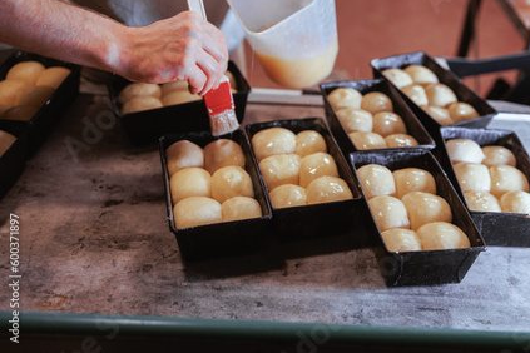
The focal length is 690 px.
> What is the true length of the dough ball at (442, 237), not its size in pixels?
roughly 4.6 cm
